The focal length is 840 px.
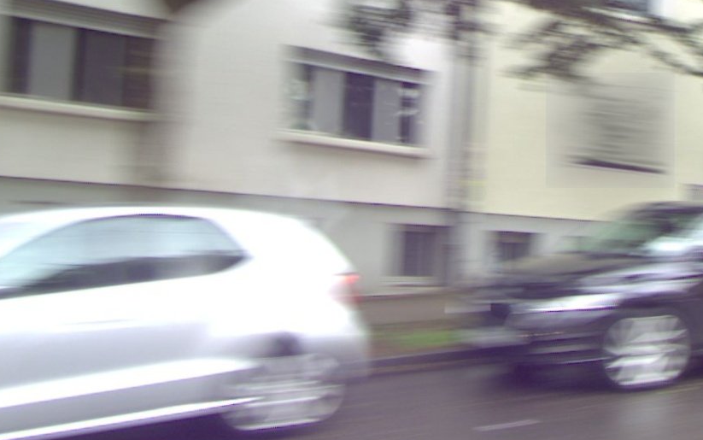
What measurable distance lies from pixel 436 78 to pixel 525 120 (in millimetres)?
1830

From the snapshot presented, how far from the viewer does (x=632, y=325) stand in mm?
6443

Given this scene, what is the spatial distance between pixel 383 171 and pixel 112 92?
428 cm

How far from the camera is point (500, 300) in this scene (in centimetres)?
670

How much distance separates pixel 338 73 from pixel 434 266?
11.6ft

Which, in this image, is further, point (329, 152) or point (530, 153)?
point (530, 153)

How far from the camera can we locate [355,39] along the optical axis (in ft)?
34.9

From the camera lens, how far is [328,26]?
1294 cm

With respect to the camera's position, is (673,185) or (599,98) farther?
(599,98)

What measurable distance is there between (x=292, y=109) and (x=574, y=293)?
7.57m

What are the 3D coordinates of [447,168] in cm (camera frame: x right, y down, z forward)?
(164, -83, 1411)

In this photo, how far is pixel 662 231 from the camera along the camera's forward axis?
8.24 metres

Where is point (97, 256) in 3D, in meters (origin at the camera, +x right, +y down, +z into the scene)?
(-1.42, 0.19, 4.93)

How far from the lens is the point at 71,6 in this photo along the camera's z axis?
11149 millimetres

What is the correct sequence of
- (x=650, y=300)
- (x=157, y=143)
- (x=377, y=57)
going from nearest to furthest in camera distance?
(x=650, y=300)
(x=157, y=143)
(x=377, y=57)

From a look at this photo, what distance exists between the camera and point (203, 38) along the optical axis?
1197 centimetres

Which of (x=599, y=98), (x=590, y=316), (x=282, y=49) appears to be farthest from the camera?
(x=599, y=98)

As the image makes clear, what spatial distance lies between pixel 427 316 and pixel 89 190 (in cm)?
468

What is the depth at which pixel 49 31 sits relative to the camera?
36.4 feet

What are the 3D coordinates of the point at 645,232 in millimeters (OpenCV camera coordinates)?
(3043, 135, 8471)

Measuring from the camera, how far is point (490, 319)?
22.1 ft

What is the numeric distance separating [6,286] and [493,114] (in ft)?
35.3

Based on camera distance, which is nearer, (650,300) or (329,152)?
(650,300)
